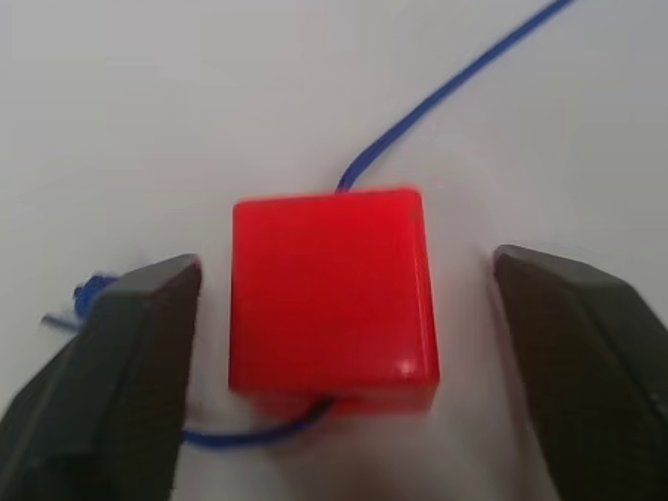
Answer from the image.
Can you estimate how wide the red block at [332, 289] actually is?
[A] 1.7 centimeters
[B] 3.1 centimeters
B

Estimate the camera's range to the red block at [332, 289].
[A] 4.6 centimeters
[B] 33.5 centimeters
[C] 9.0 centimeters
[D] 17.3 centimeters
C

